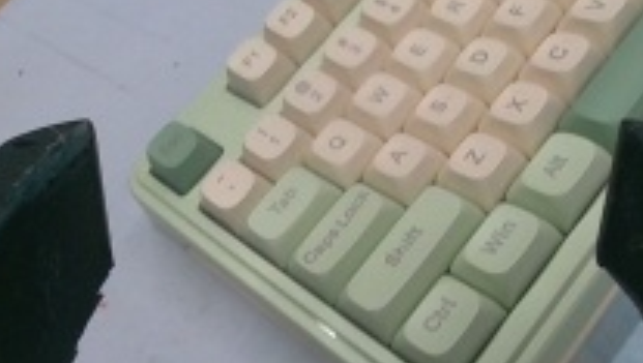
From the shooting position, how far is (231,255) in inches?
7.59

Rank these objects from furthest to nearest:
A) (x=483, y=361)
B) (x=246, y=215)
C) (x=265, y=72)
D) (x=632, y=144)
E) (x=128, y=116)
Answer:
(x=128, y=116) → (x=265, y=72) → (x=246, y=215) → (x=483, y=361) → (x=632, y=144)

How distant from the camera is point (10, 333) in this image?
0.248 feet

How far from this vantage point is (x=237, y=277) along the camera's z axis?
19.0cm

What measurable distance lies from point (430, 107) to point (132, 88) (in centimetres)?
16.5

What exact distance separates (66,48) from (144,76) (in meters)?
0.07

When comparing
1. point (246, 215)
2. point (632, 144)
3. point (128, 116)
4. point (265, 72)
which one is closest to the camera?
point (632, 144)

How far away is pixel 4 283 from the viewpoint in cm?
7.5

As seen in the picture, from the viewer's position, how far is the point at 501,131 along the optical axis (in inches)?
6.98

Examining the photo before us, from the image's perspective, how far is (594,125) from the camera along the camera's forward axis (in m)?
0.17

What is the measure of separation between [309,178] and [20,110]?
206 millimetres

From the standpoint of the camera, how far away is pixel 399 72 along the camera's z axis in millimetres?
202

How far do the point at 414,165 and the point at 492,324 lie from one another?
0.154 feet

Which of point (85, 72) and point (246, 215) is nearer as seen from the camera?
point (246, 215)

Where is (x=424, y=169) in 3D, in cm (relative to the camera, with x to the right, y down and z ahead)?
(2.7, -0.3, 17.9)

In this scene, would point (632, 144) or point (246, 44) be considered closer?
point (632, 144)

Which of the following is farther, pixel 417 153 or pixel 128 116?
pixel 128 116

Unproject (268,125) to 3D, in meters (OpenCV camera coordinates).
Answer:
(-0.016, -0.017, 0.202)

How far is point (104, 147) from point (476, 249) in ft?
0.60

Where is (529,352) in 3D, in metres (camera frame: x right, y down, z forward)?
(0.047, 0.039, 0.151)

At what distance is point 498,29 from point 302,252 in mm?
86

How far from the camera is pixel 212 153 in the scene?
21.2 centimetres

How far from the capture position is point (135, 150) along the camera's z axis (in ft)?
0.92
